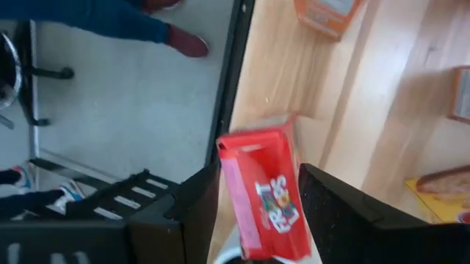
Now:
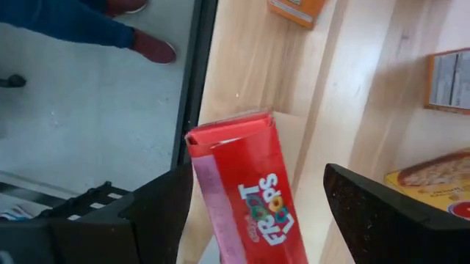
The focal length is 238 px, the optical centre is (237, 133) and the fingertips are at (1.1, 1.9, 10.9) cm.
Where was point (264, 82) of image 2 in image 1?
[291, 89]
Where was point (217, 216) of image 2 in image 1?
[238, 207]
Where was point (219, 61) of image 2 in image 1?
[252, 68]
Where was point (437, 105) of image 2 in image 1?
[461, 116]
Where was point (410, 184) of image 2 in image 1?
[428, 191]
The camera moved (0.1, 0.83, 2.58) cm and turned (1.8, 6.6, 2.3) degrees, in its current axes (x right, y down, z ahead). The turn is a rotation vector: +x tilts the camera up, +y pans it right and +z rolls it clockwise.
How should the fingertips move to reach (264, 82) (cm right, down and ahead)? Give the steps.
In image 1: (291, 89)
Lens distortion: small
With the camera's turn undone = (291, 89) rotated by (-1.8, -6.6, -2.3) degrees = (261, 96)
Disparity in y = 96 - 82 = 14 px
Pixels from centre = 96 - 133 = -37 px
Depth = (focal length × move down - pixels from centre × move ahead) / disparity = (238 × 0.83 - (-37) × 2.58) / 14 = (197.54 - (-95.46)) / 14 = 293 / 14 = 20.9 cm
Right of the camera = (x - centre x) × depth / focal length = (264 - 237) × 20.9 / 238 = 2.4 cm
Down from the camera = (y - centre y) × depth / focal length = (82 - 133) × 20.9 / 238 = -4.5 cm
Offset = (right, down, depth) - fingertips = (2.4, -4.5, 20.9) - (1.1, 1.9, 10.9) = (1.3, -6.4, 10.0) cm
Between the fingers? no
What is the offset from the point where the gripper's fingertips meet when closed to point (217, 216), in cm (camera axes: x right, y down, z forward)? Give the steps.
In image 1: (238, 207)
Lens distortion: small
With the camera's turn undone = (238, 207) rotated by (-1.8, -6.6, -2.3) degrees = (214, 216)
Disparity in x = 214 - 217 = -3 px, too small to triangulate
Estimated depth ≈ 9.2 cm
Right of the camera = (x - centre x) × depth / focal length = (217 - 237) × 9.2 / 238 = -0.8 cm
Down from the camera = (y - centre y) × depth / focal length = (216 - 133) × 9.2 / 238 = 3.2 cm
Offset = (right, down, depth) - fingertips = (-0.8, 3.2, 9.2) - (1.1, 1.9, 10.9) = (-1.9, 1.3, -1.7) cm
Between the fingers? yes
